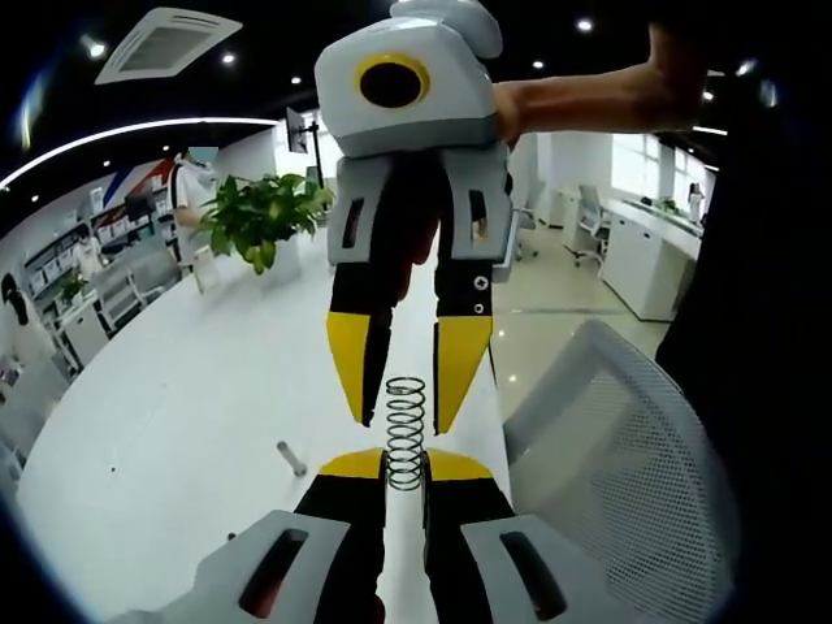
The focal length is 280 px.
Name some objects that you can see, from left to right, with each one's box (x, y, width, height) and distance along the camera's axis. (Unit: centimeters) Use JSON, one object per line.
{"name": "green potted plant", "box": [200, 174, 133, 102], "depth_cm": 55.3}
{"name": "gray metal cylinder", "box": [277, 441, 30, 36], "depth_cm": 25.5}
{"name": "black monitor", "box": [286, 108, 22, 45], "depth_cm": 153.4}
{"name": "white cabinet", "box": [533, 188, 31, 40], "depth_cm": 384.7}
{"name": "white cabinet", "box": [562, 192, 35, 60], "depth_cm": 275.1}
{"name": "gray mesh chair", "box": [575, 185, 35, 81], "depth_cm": 240.4}

